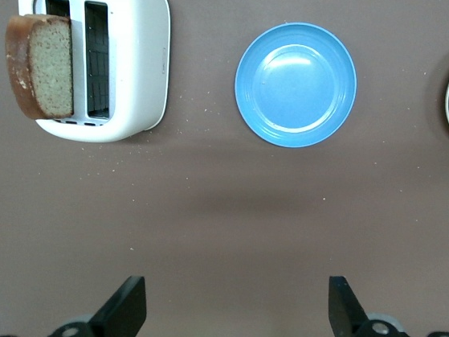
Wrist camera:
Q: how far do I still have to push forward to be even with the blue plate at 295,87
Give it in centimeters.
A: 37 cm
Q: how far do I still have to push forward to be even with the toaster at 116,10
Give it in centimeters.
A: 20 cm
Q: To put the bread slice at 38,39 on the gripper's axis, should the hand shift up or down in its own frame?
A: up
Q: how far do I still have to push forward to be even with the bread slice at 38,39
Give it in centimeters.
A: 15 cm
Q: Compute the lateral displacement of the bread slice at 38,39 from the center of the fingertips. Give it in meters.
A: left 0.20 m
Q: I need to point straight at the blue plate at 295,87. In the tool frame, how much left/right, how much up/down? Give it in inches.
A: right 3 in; up 6 in
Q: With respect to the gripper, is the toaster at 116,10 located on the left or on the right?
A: left
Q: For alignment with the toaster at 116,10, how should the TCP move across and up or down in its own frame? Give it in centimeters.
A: left 15 cm; up 22 cm
